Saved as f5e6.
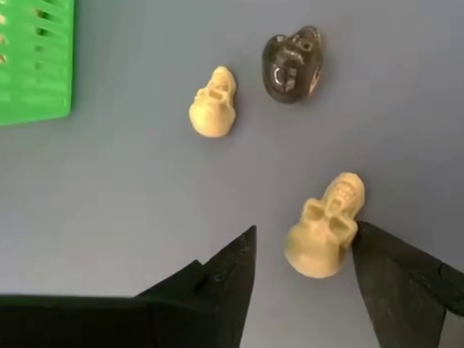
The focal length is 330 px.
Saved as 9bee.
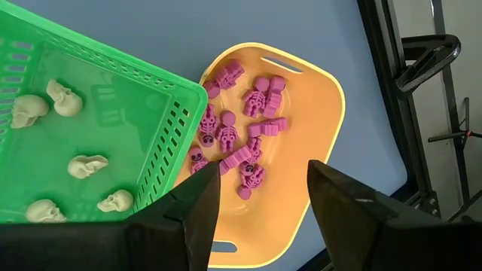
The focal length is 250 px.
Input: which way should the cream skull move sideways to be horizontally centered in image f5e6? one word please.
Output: Left.
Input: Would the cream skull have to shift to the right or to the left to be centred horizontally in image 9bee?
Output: Right.
